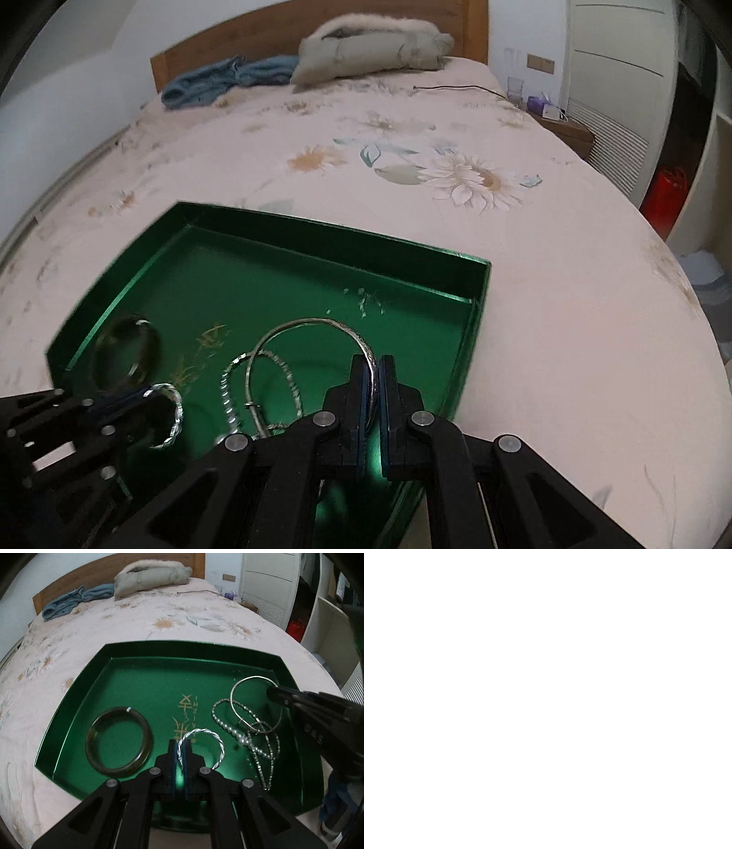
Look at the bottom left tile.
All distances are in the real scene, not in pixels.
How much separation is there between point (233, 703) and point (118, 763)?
14.2 centimetres

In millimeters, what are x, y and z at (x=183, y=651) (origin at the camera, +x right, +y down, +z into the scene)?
(5, -84, 203)

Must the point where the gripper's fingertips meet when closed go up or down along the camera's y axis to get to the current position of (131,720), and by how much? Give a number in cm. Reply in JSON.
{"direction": "up", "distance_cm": 1.9}

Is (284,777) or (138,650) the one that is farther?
(138,650)

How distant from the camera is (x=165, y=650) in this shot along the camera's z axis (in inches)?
8.07

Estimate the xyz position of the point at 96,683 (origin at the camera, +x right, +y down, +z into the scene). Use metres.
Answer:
(-0.128, -0.035, 0.186)

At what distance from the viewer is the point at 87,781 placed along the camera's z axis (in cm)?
10.3

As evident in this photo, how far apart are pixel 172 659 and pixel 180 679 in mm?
46

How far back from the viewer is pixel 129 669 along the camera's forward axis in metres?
0.20

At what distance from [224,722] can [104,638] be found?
1.085ft

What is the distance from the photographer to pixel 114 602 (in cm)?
62.1

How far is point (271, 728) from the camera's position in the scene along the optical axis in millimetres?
135

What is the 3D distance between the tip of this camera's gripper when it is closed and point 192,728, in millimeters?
20

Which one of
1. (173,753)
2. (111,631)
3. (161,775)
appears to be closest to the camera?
(161,775)

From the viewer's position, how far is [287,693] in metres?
0.11

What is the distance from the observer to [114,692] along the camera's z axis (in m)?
0.17

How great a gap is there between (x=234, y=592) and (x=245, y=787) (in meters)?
1.54

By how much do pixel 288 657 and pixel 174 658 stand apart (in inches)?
10.33

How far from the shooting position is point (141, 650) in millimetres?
208

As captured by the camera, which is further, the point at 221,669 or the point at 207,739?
the point at 221,669

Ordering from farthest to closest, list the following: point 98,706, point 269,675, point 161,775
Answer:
point 269,675
point 98,706
point 161,775

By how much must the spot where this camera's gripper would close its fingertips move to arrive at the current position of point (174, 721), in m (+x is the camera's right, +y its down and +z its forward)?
(-0.005, -0.019, 0.017)

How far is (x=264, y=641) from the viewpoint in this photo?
275 millimetres

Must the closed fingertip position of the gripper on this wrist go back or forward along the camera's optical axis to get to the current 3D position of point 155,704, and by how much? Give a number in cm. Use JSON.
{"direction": "forward", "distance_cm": 3.1}

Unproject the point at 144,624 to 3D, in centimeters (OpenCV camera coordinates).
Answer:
(-9.5, -21.8, 31.6)

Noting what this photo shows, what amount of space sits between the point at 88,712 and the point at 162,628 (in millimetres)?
245

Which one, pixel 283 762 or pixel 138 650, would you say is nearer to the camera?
pixel 283 762
